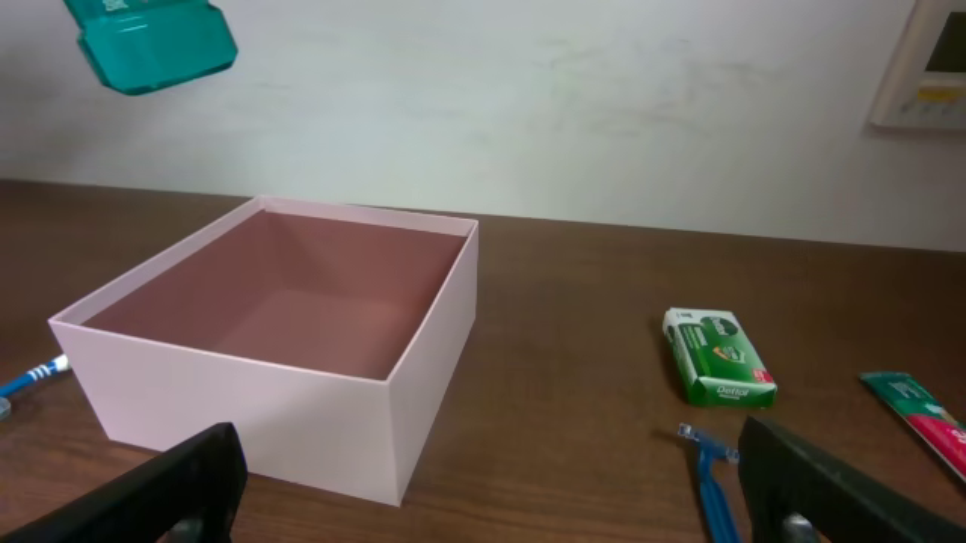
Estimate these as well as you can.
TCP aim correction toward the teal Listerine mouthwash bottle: Left 6.8 inches, then up 2.9 inches
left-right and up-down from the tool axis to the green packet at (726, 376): Right 6.7 inches, then down 5.3 inches
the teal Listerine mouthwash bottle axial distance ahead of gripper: 8.3 inches
